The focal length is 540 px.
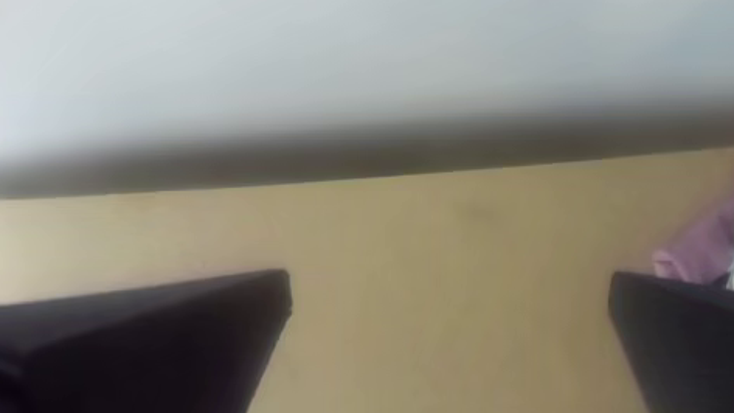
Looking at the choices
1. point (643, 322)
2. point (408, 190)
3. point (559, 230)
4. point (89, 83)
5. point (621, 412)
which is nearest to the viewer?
point (643, 322)

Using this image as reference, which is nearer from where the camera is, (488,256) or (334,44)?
(488,256)

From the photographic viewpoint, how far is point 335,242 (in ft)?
1.303

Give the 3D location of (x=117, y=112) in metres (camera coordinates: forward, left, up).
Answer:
(0.541, 0.281, 0.096)

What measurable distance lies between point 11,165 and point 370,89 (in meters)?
0.544

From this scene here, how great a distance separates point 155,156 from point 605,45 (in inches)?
19.74

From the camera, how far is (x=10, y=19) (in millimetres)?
439

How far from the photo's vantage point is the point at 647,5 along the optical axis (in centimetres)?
37.6

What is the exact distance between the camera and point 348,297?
0.373 m

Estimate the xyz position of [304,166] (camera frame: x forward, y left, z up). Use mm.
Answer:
(591, 69, 43)

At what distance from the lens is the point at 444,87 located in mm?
480

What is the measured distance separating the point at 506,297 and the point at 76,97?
49.1 centimetres

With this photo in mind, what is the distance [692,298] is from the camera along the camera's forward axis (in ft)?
0.237

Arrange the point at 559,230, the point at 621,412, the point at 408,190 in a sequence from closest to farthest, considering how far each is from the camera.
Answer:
the point at 621,412 < the point at 559,230 < the point at 408,190

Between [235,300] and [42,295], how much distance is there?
1.497 ft

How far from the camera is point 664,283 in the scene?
0.084 meters

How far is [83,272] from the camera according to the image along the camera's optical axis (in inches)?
17.13

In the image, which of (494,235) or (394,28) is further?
(394,28)

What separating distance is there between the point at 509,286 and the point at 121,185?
0.522 m

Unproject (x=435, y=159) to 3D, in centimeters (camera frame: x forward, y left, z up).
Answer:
(56.7, -7.3, 5.1)

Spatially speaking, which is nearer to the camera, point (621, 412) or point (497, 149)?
point (621, 412)

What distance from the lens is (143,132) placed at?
56.5cm

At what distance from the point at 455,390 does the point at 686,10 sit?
36.1 centimetres
